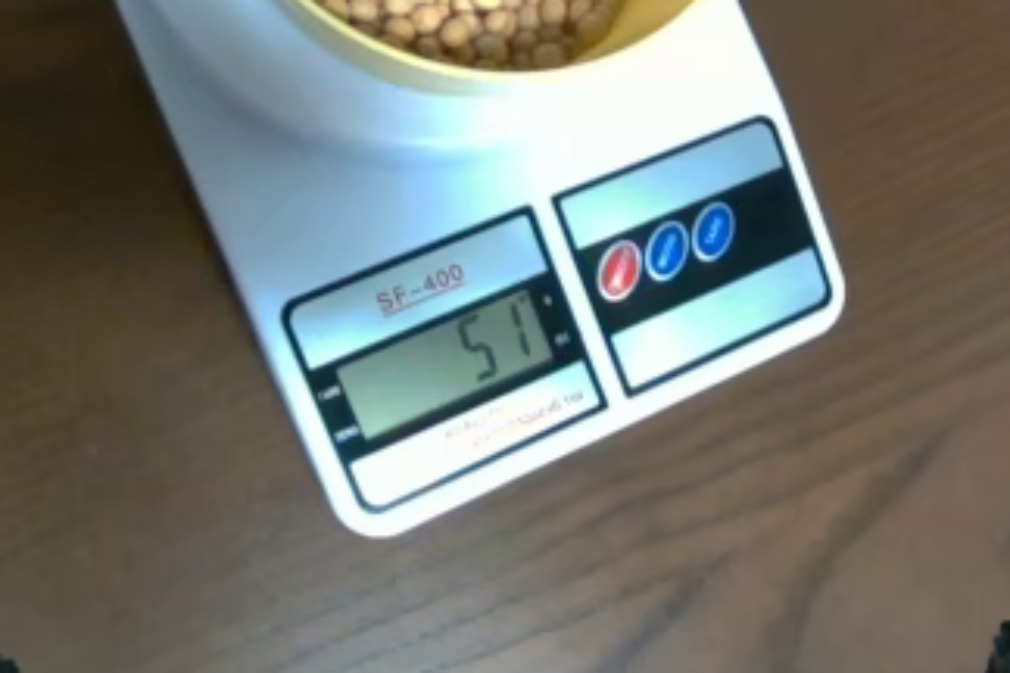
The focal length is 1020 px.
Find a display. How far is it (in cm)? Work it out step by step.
Location: (472, 350)
Endpoints: (352, 404), (541, 323)
Apparent size = sqrt((541 - 352)^2 + (404 - 323)^2) = 206 px
True size: about 5.1 cm
Depth = focal length * true size / apparent size = 1020 * 5.1 / 206 = 25.3 cm
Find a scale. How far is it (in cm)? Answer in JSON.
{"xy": [528, 257], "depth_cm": 25.4}
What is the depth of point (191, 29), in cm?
21.9
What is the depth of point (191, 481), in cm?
25.0
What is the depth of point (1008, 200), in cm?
31.4
